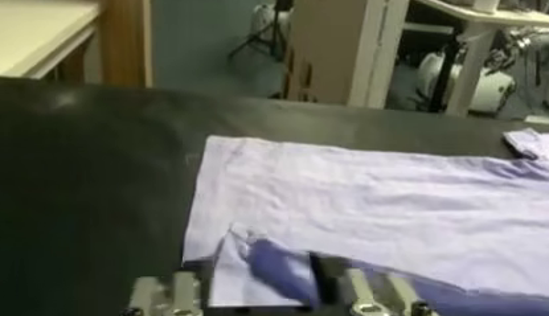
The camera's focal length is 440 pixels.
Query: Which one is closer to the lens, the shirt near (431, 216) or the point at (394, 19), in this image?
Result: shirt near (431, 216)
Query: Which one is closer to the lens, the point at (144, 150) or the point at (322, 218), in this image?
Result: point at (322, 218)
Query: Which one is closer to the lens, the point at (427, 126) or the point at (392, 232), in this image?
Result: point at (392, 232)
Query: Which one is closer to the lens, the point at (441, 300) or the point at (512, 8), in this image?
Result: point at (441, 300)
